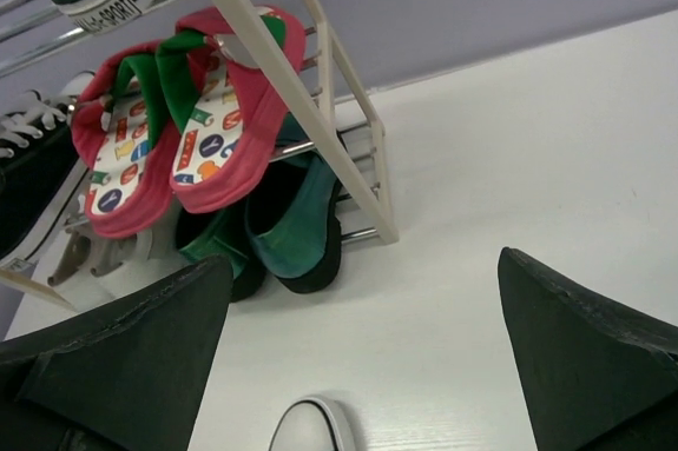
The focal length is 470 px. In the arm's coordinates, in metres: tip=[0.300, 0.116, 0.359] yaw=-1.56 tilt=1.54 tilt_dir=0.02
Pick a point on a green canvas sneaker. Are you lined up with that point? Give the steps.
Green canvas sneaker: pixel (313, 446)
Where the gripper would land if lowered vertically: (517, 447)
Gap right in the picture ≈ -0.176 m
Gap up in the picture ≈ 0.008 m
Picture right, in the arm's axes = (cos(yaw), sin(yaw)) = (cos(-1.56), sin(-1.56)) = (0.011, -1.000)
Picture up, in the arm's axes = (-sin(yaw), cos(yaw)) = (1.000, 0.011)
Move = gap right · picture right + gap up · picture up = -0.176 · (0.011, -1.000) + 0.008 · (1.000, 0.011) = (0.006, 0.176) m
Goal = tip + move = (0.300, 0.116) + (0.006, 0.176) = (0.306, 0.292) m
Distance to move = √(0.006² + 0.176²) = 0.176 m
Lined up (within 0.02 m)? 0.176 ≥ 0.02, so no
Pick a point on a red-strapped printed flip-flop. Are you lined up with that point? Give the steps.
Red-strapped printed flip-flop: pixel (130, 154)
Where the gripper would land if lowered vertically: (517, 447)
Gap right in the picture ≈ -0.273 m
Gap up in the picture ≈ 0.223 m
Picture right, in the arm's axes = (cos(yaw), sin(yaw)) = (cos(-1.56), sin(-1.56)) = (0.011, -1.000)
Picture up, in the arm's axes = (-sin(yaw), cos(yaw)) = (1.000, 0.011)
Move = gap right · picture right + gap up · picture up = -0.273 · (0.011, -1.000) + 0.223 · (1.000, 0.011) = (0.220, 0.275) m
Goal = tip + move = (0.300, 0.116) + (0.220, 0.275) = (0.520, 0.391) m
Distance to move = √(0.220² + 0.275²) = 0.352 m
Lined up (within 0.02 m)? 0.352 ≥ 0.02, so no
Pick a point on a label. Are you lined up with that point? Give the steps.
Label: pixel (119, 10)
Where the gripper would land if lowered vertically: (517, 447)
Gap right in the picture ≈ -0.141 m
Gap up in the picture ≈ 0.182 m
Picture right, in the arm's axes = (cos(yaw), sin(yaw)) = (cos(-1.56), sin(-1.56)) = (0.011, -1.000)
Picture up, in the arm's axes = (-sin(yaw), cos(yaw)) = (1.000, 0.011)
Move = gap right · picture right + gap up · picture up = -0.141 · (0.011, -1.000) + 0.182 · (1.000, 0.011) = (0.180, 0.143) m
Goal = tip + move = (0.300, 0.116) + (0.180, 0.143) = (0.480, 0.259) m
Distance to move = √(0.180² + 0.143²) = 0.230 m
Lined up (within 0.02 m)? 0.230 ≥ 0.02, so no
